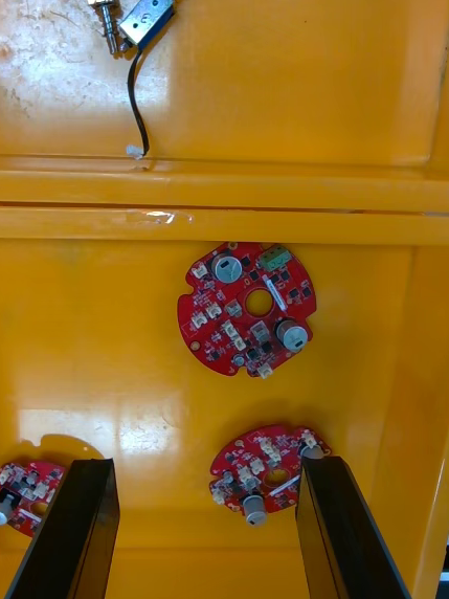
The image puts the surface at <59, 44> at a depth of 8.6 inches.
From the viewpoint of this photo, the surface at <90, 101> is 9.0 inches away.
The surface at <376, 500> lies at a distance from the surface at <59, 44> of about 15.1 inches.
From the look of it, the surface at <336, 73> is 9.1 inches from the camera.
